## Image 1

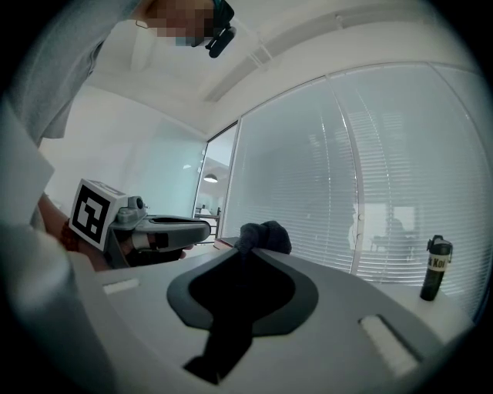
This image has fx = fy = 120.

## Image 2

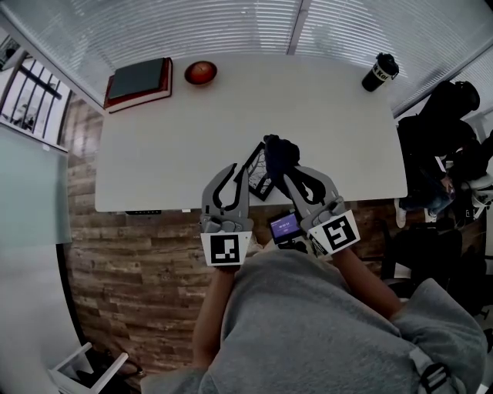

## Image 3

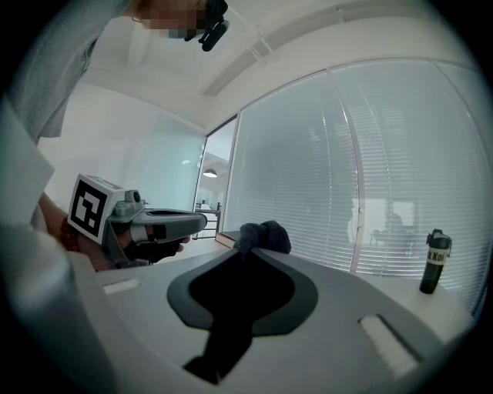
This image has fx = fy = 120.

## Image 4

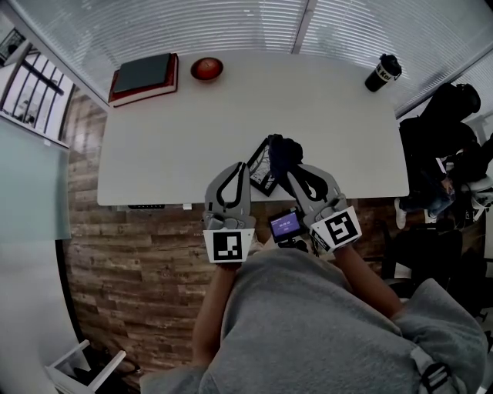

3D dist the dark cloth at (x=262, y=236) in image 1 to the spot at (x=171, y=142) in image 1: 216 centimeters
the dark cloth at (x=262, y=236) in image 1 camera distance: 11 centimeters
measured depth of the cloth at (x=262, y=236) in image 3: 11 centimeters
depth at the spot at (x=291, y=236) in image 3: 68 centimeters
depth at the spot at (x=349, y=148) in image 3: 51 centimeters
